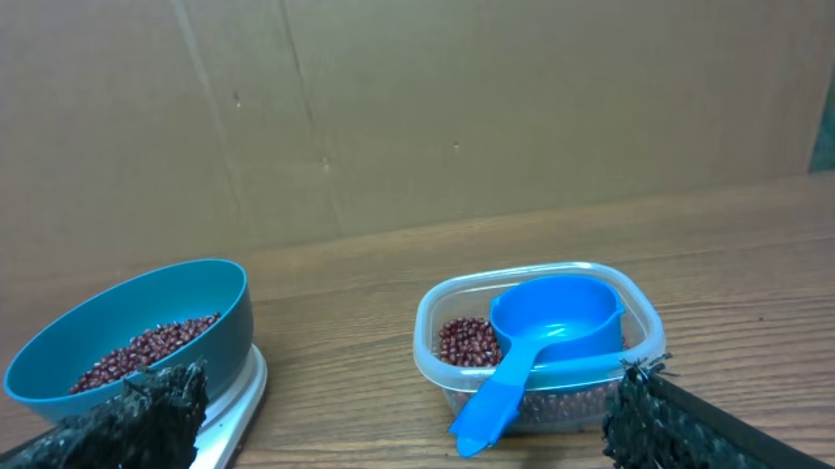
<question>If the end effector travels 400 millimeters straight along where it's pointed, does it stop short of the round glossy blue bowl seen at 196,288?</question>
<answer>No</answer>
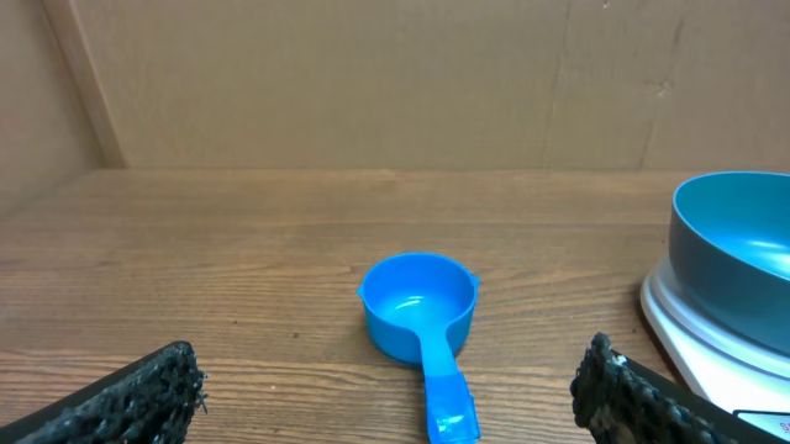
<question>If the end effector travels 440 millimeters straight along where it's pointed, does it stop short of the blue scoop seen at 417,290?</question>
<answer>No</answer>
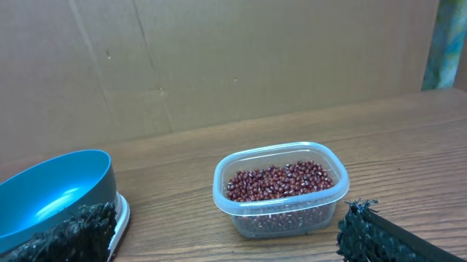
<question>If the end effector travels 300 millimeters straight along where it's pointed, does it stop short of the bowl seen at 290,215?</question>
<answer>No</answer>
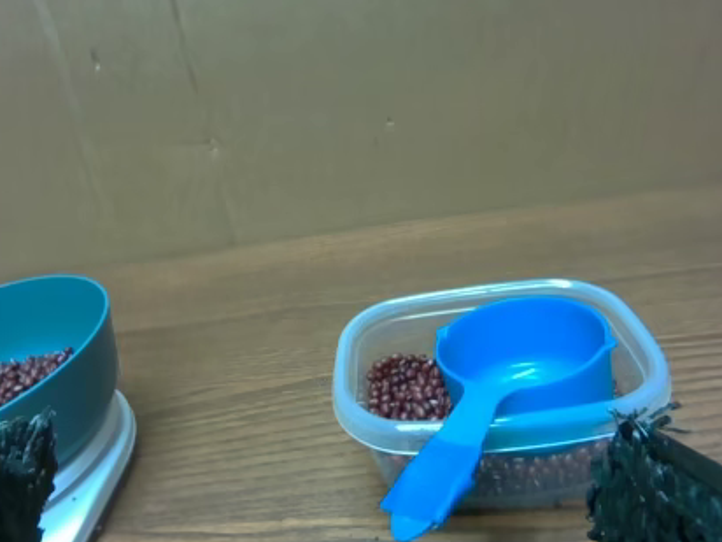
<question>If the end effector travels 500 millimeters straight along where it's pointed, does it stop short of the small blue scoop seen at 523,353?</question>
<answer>No</answer>
